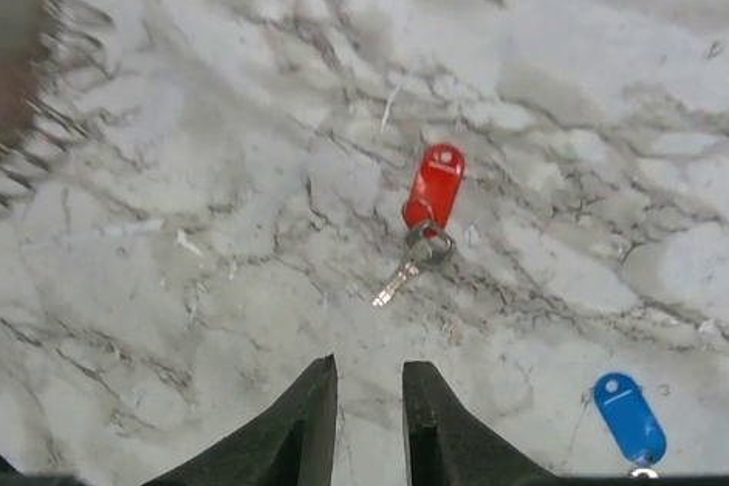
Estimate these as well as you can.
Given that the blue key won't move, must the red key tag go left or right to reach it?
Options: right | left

right

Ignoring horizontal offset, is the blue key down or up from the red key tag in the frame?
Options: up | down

down

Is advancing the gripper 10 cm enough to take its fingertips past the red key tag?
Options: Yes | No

No

